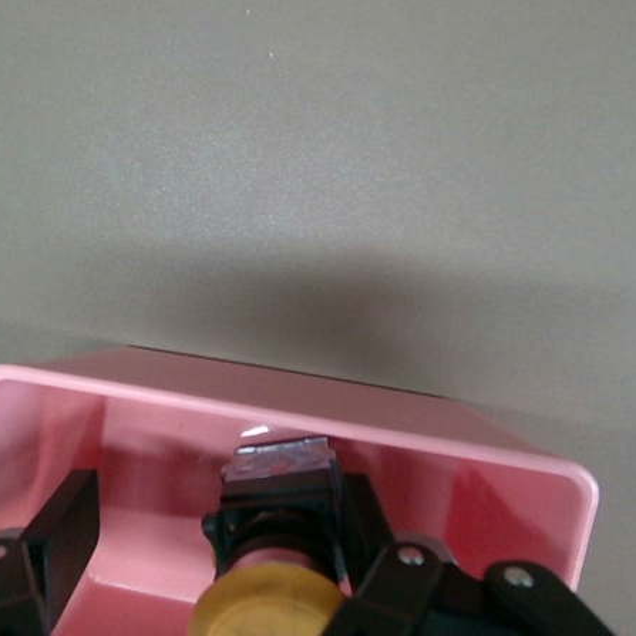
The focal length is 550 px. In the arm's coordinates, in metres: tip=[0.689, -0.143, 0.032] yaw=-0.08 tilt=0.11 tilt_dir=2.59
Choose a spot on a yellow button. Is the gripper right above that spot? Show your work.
Yellow button: at (272, 596)
Where the gripper would land: (223, 497)
Offset right in the image ≈ 0.018 m
Offset up in the image ≈ 0.001 m
Image right, in the arm's axes = (cos(yaw), sin(yaw)) = (cos(-0.08), sin(-0.08)) = (0.997, -0.080)
Image up, in the arm's axes = (-sin(yaw), cos(yaw)) = (0.080, 0.997)
Move = offset right · image right + offset up · image up = 0.018 · (0.997, -0.080) + 0.001 · (0.080, 0.997) = (0.018, 0.000) m
New position = tip + move = (0.689, -0.143) + (0.018, 0.000) = (0.707, -0.143) m
Distance to move = √(0.018² + 0.000²) = 0.018 m
Lined up (within 0.02 m)? 0.018 < 0.02, so yes
